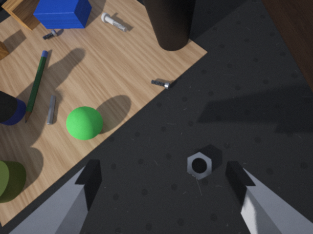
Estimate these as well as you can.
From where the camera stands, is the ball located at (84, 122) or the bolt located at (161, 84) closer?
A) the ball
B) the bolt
A)
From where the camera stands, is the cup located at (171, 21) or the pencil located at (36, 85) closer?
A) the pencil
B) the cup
B)
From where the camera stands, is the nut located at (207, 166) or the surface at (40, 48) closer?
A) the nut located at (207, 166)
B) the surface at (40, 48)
A)
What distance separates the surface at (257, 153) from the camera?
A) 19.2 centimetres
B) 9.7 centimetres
A)
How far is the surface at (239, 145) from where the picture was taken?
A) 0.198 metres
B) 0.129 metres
A)
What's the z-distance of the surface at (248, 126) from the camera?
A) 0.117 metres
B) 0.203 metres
B)
